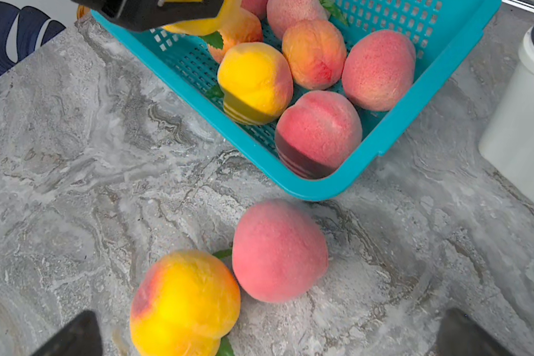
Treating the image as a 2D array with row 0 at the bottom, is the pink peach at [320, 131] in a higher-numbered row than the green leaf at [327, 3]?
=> No.
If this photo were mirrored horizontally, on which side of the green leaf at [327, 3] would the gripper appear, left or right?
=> Right.
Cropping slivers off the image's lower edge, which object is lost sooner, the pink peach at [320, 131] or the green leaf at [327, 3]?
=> The pink peach.
